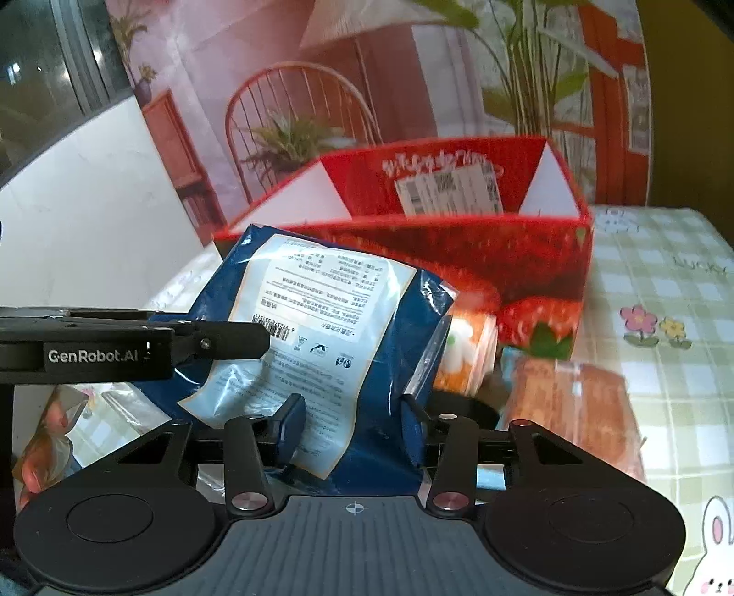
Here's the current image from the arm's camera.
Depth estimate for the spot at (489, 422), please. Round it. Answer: 20 centimeters.
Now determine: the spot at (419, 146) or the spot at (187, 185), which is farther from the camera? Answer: The spot at (187, 185).
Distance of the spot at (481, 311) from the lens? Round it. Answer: 23 centimeters.
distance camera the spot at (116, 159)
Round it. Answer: 86 centimeters.
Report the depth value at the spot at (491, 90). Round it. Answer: 43 centimeters.
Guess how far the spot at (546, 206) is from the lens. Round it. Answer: 26 centimeters.
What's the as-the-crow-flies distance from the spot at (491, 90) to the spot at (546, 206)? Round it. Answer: 32 centimeters.
